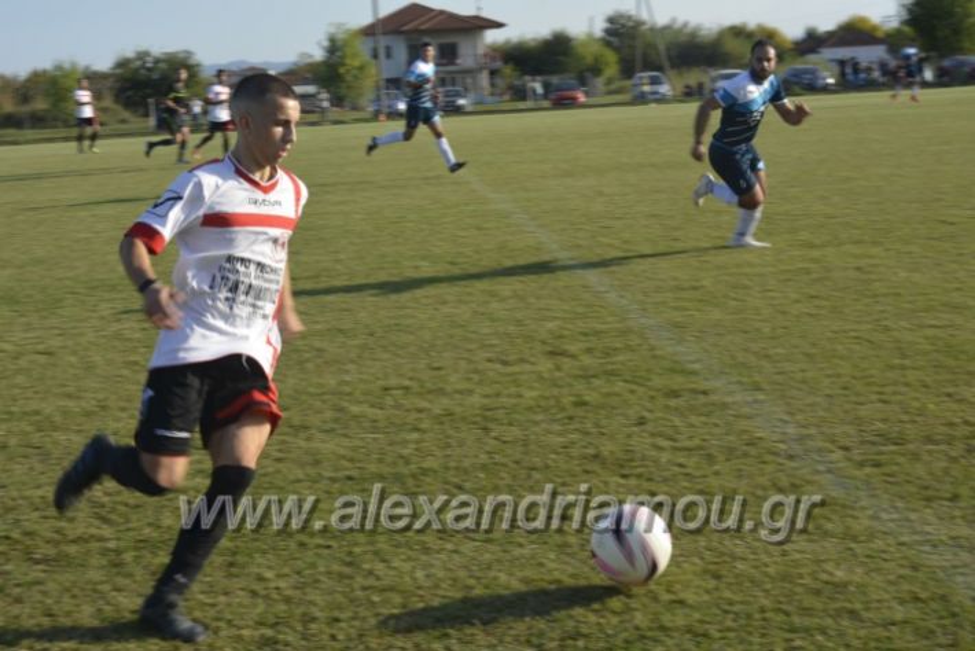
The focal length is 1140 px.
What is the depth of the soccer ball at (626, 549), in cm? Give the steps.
Edge pixels: (631, 502), (631, 586)
Physical size ~ 25.5 cm
Size in pixels = 586 - 502 = 84 px
Distance = focal length * physical size / size in pixels = 1140 * 25.5 / 84 = 346.1 cm
